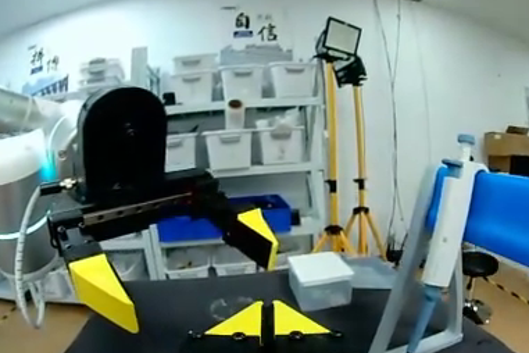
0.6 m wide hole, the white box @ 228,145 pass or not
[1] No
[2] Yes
[2]
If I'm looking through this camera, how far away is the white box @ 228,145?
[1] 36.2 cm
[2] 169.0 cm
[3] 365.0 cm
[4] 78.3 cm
[2]
